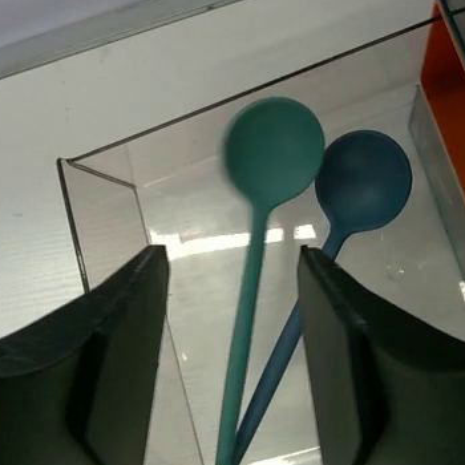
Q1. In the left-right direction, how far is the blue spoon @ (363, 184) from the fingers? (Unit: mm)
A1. Right: 56 millimeters

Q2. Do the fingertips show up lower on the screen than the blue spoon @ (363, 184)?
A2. Yes

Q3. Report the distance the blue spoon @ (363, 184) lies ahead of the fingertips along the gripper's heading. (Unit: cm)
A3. 6.4 centimeters

